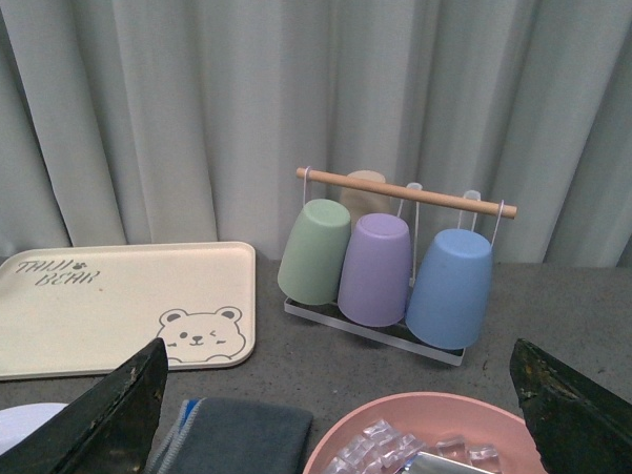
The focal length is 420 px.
The forward distance from the fingertips along the tool axis to the cup rack seen at (380, 335) is 0.32 meters.
With respect to the gripper tips, the lateral displacement of the cup rack seen at (380, 335) is 0.09 meters right.
